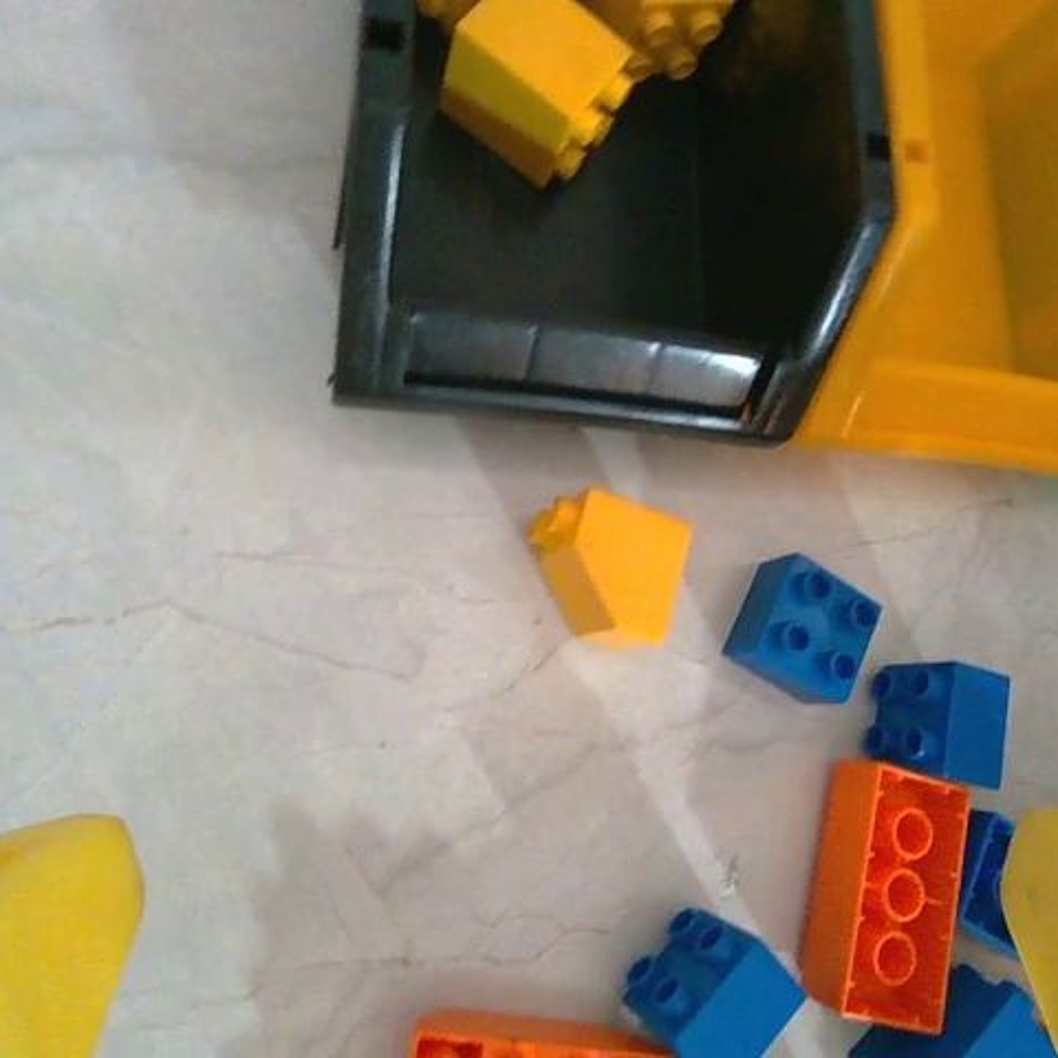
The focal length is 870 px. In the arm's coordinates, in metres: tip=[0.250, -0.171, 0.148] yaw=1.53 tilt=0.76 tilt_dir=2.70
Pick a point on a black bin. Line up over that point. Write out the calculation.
Black bin: at (576, 364)
Spot straight below the gripper: (381, 792)
Offset right in the picture ≈ 0.036 m
Offset up in the picture ≈ 0.101 m
Picture right, in the arm's axes = (cos(yaw), sin(yaw)) = (cos(1.53), sin(1.53)) = (0.041, 0.999)
Picture up, in the arm's axes = (-sin(yaw), cos(yaw)) = (-0.999, 0.041)
Move = offset right * picture right + offset up * picture up = 0.036 * (0.041, 0.999) + 0.101 * (-0.999, 0.041) = (-0.099, 0.040) m
Goal = tip + move = (0.250, -0.171) + (-0.099, 0.040) = (0.151, -0.131) m
Distance to move = sqrt((-0.099)^2 + 0.040^2) = 0.107 m
Lined up already (within 0.02 m)? 0.107 >= 0.02, so no
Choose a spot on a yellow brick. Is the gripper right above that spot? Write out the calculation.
Yellow brick: at (616, 563)
Spot straight below the gripper: (381, 792)
Offset right in the picture ≈ 0.049 m
Offset up in the picture ≈ 0.054 m
Picture right, in the arm's axes = (cos(yaw), sin(yaw)) = (cos(1.53), sin(1.53)) = (0.041, 0.999)
Picture up, in the arm's axes = (-sin(yaw), cos(yaw)) = (-0.999, 0.041)
Move = offset right * picture right + offset up * picture up = 0.049 * (0.041, 0.999) + 0.054 * (-0.999, 0.041) = (-0.052, 0.051) m
Goal = tip + move = (0.250, -0.171) + (-0.052, 0.051) = (0.198, -0.120) m
Distance to move = sqrt((-0.052)^2 + 0.051^2) = 0.073 m
Lined up (within 0.02 m)? 0.073 >= 0.02, so no
